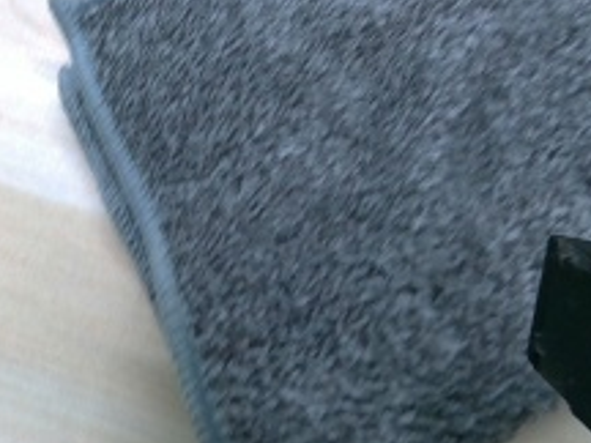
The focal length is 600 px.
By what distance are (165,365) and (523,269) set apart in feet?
0.282

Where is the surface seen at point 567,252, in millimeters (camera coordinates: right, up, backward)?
(38, -4, -90)

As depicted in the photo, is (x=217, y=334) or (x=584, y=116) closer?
(x=217, y=334)

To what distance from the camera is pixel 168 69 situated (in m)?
0.152

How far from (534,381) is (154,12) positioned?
127 millimetres

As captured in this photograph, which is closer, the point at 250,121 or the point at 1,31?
the point at 250,121

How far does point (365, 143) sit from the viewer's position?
149 mm

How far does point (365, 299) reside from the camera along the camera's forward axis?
124 millimetres

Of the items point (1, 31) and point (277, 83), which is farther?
point (1, 31)

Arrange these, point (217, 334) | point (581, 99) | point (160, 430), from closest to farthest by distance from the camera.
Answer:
1. point (217, 334)
2. point (160, 430)
3. point (581, 99)

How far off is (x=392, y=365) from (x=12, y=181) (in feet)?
0.366

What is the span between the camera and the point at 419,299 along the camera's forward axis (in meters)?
0.124

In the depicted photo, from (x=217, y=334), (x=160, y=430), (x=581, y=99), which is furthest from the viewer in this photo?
(x=581, y=99)

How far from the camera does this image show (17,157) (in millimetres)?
160

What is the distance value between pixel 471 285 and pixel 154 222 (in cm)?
7.0

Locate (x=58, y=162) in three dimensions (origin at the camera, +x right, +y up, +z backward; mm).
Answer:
(-67, 17, -160)

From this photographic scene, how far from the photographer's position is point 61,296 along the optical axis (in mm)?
147

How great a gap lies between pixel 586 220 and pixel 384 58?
0.200 ft

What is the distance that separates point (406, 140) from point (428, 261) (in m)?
0.031

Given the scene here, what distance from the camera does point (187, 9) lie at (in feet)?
0.519

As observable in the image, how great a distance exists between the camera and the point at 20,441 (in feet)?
0.439

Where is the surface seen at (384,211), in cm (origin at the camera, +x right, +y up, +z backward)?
(1.9, 0.2, -13.4)

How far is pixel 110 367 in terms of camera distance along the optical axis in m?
0.142
